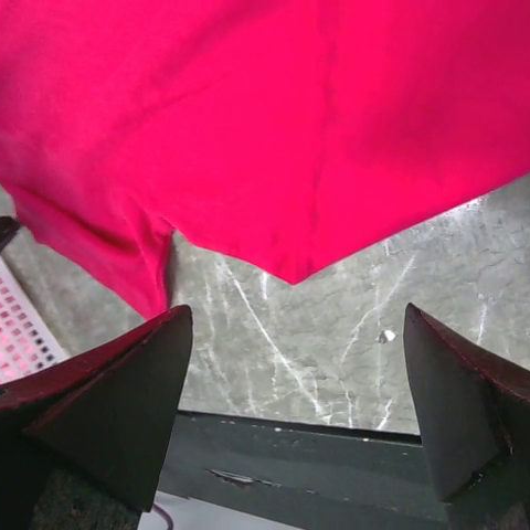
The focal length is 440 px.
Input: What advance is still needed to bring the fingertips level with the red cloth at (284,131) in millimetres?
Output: Approximately 100 mm.
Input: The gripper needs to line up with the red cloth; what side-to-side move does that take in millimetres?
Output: Left 9 mm.
